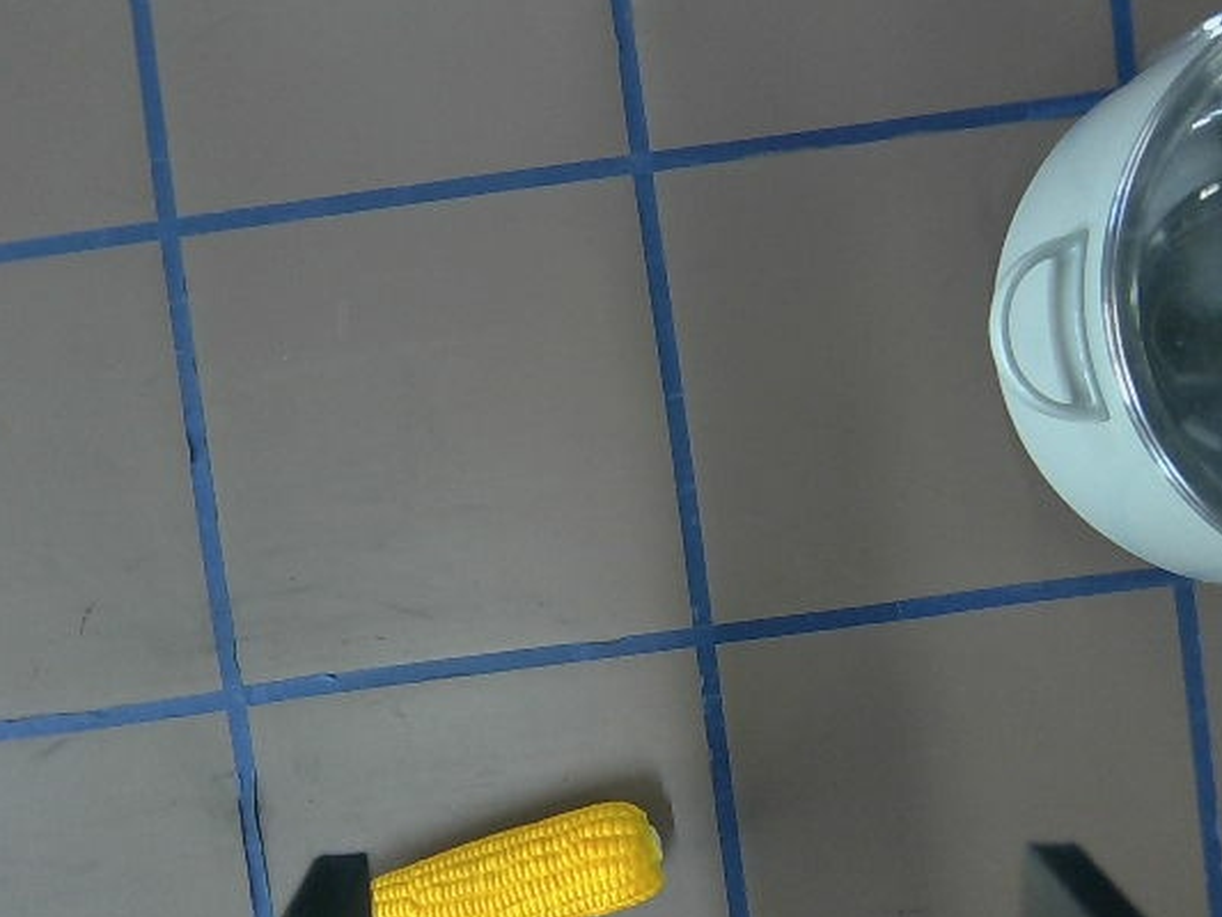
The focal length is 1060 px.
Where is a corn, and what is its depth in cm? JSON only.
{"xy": [519, 883], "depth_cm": 49.4}
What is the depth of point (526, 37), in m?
0.53
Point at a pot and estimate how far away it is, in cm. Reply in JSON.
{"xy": [1081, 445], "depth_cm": 44.5}
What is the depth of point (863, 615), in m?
0.53
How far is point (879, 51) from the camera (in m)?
0.53
